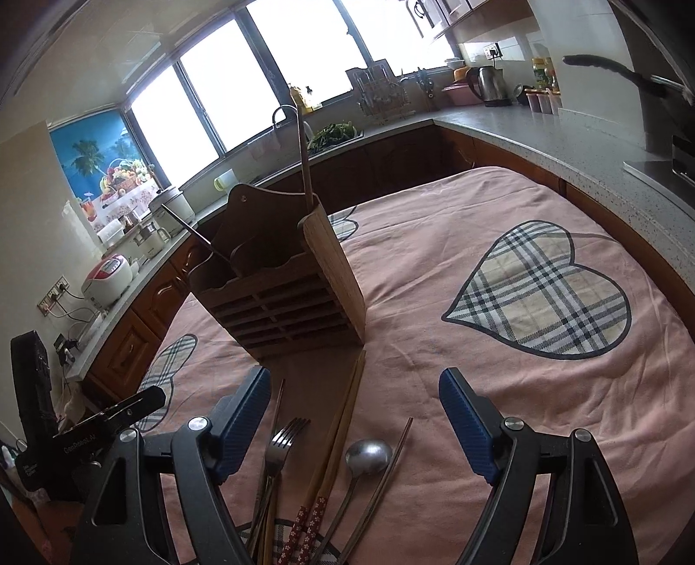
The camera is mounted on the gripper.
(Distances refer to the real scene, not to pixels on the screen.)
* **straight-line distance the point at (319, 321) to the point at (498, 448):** 204 mm.
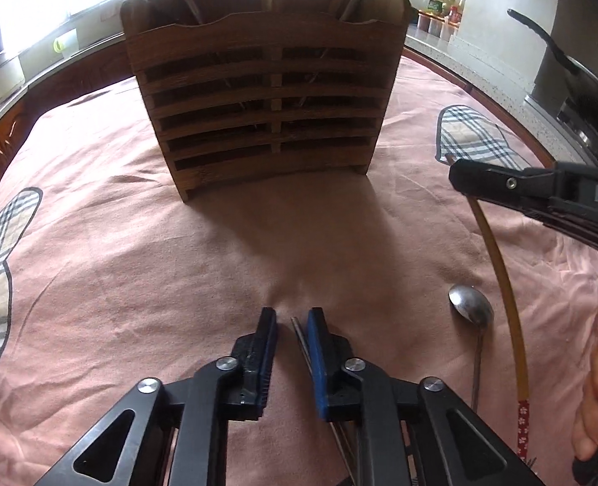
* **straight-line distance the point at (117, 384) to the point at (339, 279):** 130 mm.
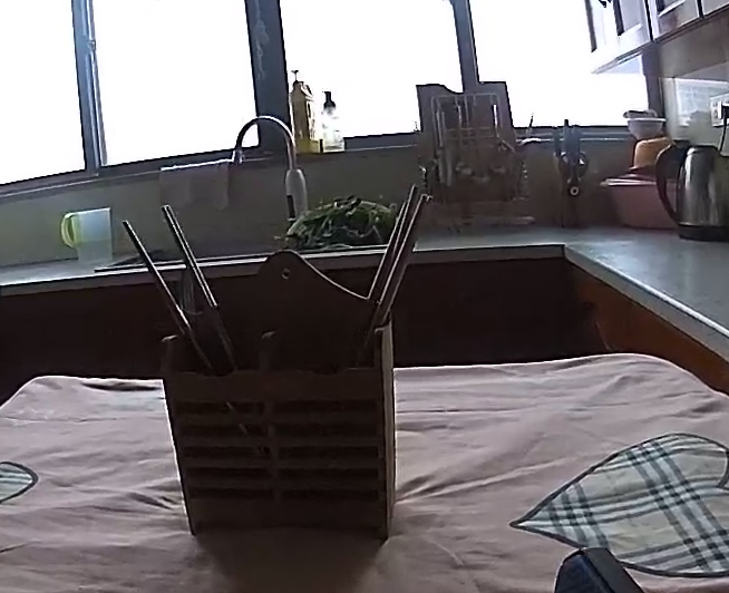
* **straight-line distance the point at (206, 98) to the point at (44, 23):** 725 mm.
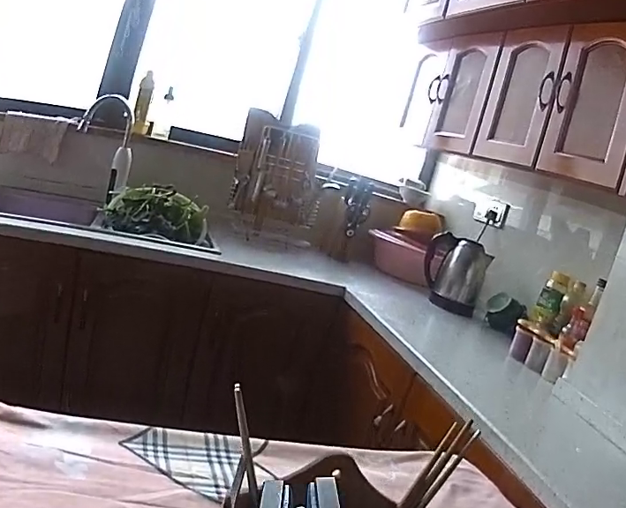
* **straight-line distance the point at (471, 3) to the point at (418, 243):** 818 mm.
